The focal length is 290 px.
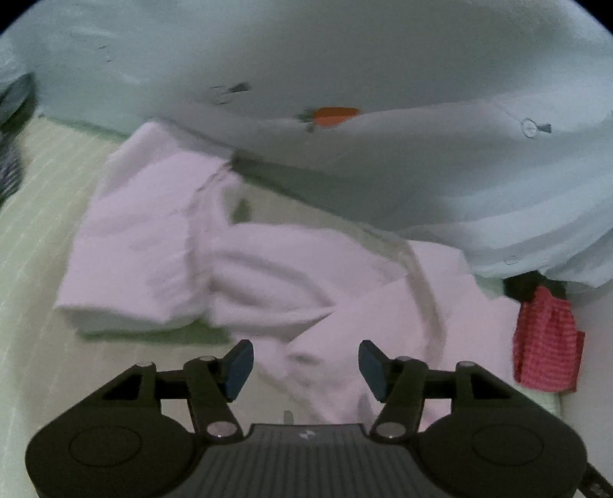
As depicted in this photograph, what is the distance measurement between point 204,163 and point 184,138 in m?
0.068

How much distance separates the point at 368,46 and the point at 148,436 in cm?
38.6

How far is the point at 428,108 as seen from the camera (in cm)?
30.5

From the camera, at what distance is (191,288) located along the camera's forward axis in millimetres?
269

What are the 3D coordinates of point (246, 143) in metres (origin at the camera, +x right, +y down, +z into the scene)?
(-0.092, -0.205, 0.402)

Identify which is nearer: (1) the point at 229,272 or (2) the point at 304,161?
(1) the point at 229,272

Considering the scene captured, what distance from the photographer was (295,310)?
1.036 feet

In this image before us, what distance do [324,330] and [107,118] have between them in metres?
0.515

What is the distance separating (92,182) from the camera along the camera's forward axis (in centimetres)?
31.8

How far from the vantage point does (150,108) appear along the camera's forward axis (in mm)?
354

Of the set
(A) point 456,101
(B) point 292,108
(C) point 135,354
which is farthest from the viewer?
(B) point 292,108

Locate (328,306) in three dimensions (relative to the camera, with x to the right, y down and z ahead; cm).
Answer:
(2.6, 3.3, 32.8)

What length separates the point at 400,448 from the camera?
53mm

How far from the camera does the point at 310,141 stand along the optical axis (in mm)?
383

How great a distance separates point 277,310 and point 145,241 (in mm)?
163

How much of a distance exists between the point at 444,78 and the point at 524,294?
1.647 feet

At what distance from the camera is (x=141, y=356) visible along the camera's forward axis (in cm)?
24.0

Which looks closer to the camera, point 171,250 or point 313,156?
point 171,250

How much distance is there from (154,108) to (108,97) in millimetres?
104

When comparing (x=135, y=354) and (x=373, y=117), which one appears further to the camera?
(x=373, y=117)

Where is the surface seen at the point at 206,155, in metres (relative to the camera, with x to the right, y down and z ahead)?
(-0.150, -0.183, 0.387)

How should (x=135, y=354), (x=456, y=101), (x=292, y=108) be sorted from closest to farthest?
(x=135, y=354) → (x=456, y=101) → (x=292, y=108)

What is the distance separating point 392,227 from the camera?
491 millimetres
